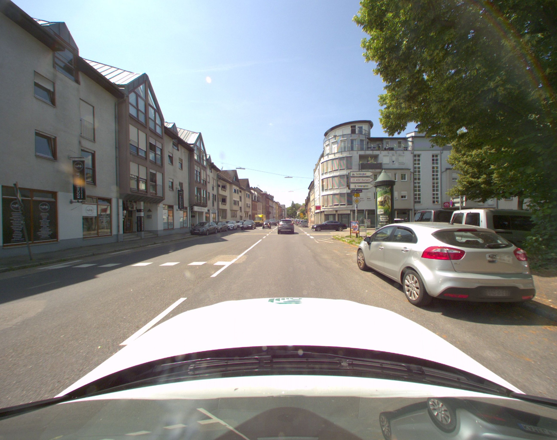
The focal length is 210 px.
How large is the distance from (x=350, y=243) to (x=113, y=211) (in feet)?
53.6

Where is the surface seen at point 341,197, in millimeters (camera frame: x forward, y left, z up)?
(32437, -9170, 3247)

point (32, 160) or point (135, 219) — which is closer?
point (32, 160)

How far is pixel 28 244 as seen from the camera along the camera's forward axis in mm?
9732

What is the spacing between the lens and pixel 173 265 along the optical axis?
7067 millimetres

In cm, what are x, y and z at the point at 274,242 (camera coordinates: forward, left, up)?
(1332, 48, -152)

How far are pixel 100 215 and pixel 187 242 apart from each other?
600 cm

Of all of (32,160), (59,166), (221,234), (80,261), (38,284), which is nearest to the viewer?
(38,284)

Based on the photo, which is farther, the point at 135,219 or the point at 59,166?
the point at 135,219

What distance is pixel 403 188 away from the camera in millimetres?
31711

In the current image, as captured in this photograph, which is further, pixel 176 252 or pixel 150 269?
pixel 176 252

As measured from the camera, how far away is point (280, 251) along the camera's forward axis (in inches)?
379

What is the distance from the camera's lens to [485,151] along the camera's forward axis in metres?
7.57

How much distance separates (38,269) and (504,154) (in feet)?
53.1

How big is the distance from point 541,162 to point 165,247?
15686 mm

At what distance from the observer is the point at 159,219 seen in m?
20.2

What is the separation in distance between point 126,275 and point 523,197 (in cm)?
1183

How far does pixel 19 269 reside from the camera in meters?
7.42

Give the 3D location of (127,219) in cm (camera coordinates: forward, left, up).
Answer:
(1789, 1328, -6)

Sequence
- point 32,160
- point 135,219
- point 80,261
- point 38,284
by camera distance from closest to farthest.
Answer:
1. point 38,284
2. point 80,261
3. point 32,160
4. point 135,219

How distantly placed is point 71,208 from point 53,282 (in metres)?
8.90

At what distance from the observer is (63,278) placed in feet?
19.2

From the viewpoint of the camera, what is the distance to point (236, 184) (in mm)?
48507
